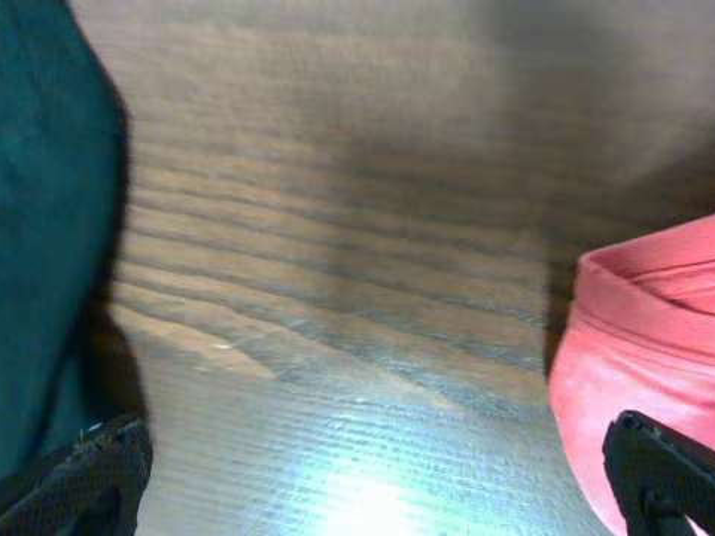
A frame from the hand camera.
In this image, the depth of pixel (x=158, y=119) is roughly 8 inches.
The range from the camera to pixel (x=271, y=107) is 8 inches.
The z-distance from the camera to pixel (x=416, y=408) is 7 inches.
